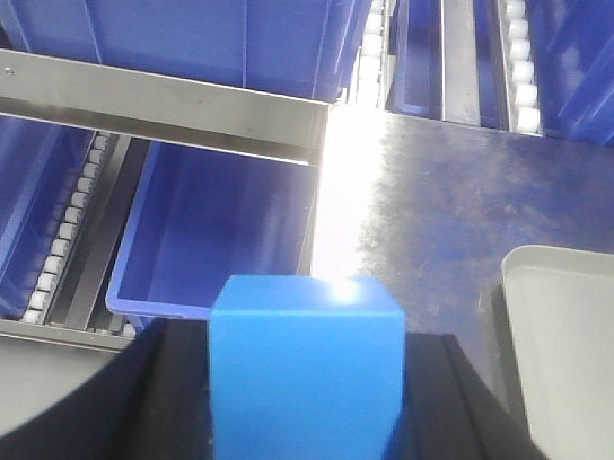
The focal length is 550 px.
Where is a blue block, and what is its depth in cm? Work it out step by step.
Position in the image: (306, 350)
Endpoints: (210, 385), (402, 385)
Size in the image = 402 - 210 = 192 px
True size ~ 3.3 cm
Depth = focal length * true size / size in the image = 550 * 3.3 / 192 = 9.5 cm
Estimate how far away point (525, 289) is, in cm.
38.7
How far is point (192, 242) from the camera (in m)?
1.039
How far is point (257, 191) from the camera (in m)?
1.139
